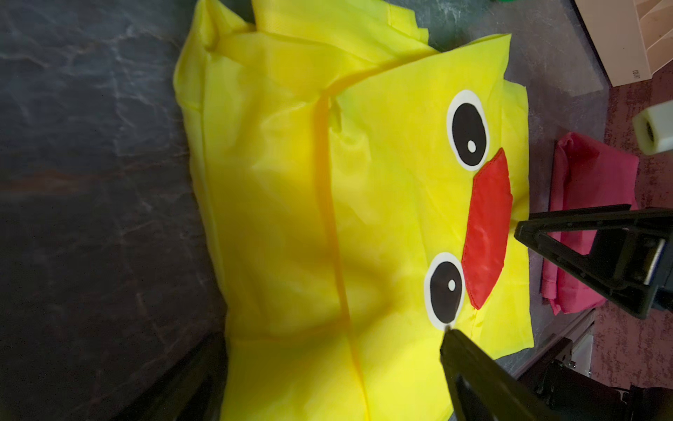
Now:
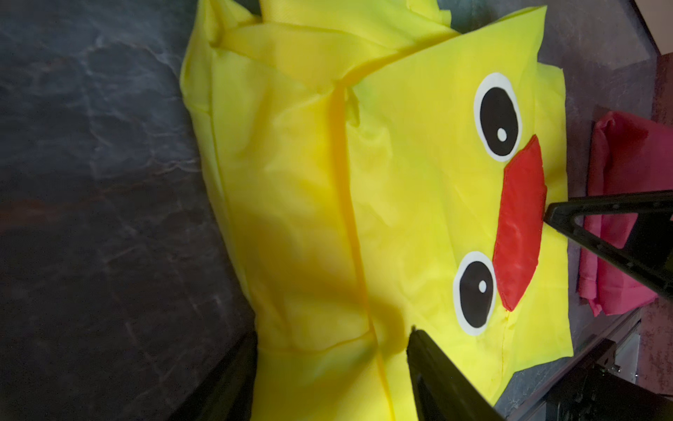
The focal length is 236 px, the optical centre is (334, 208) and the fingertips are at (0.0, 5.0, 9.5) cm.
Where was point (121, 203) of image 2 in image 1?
[139, 180]
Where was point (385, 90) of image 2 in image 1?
[365, 100]
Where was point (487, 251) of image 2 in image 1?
[457, 252]
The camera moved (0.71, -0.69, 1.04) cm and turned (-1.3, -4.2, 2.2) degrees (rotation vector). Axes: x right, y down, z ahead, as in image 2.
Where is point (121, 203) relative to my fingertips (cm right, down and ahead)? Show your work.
In image 1: (139, 180)
Lens distortion: small
Corrected for the turn = (139, 180) rotated by (1.3, 4.2, -2.2) degrees = (165, 183)
Shift in x = 165 - 121 = 44 px
Pixels from centre = 165 - 334 = -169 px
Depth = (focal length * move right - pixels from centre * move ahead) / shift = (236 * 0.71 - (-169) * 1.04) / 44 = (167.56 - (-175.76)) / 44 = 343.32 / 44 = 7.8 cm
Right of the camera = (x - centre x) * depth / focal length = (121 - 334) * 7.8 / 236 = -7.0 cm
Down from the camera = (y - centre y) * depth / focal length = (203 - 208) * 7.8 / 236 = -0.2 cm
Offset = (right, down, depth) - fingertips = (-7.0, -0.2, 7.8) - (0.0, 5.0, 9.5) = (-7.0, -5.2, -1.7) cm
If I closed now, would that point be between the fingertips? no
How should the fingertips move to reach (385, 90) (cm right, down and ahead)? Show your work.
In image 1: (365, 100)
Lens distortion: small
Corrected for the turn = (365, 100) rotated by (1.3, 4.2, -2.2) degrees = (379, 91)
Shift in x = 379 - 385 = -6 px, too small to triangulate
Depth: about 9.8 cm
Right of the camera: about 2.1 cm
Down from the camera: about -4.6 cm
Offset = (right, down, depth) - fingertips = (2.1, -4.6, 9.8) - (0.0, 5.0, 9.5) = (2.1, -9.6, 0.3) cm
If I closed now, would that point be between the fingertips? no
